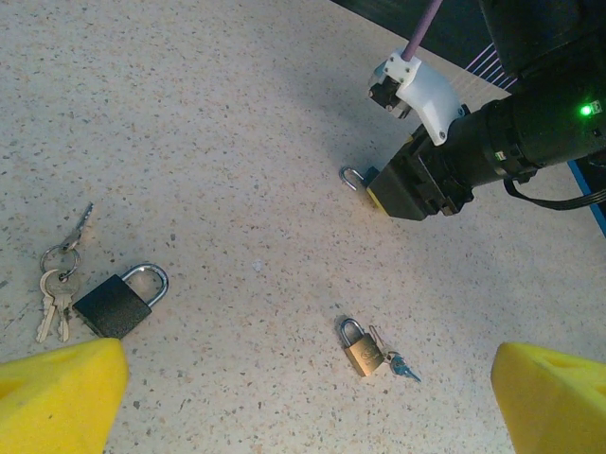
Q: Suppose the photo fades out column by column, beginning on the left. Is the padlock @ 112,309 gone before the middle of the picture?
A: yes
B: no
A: A
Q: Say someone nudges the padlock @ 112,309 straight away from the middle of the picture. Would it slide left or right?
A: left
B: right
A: A
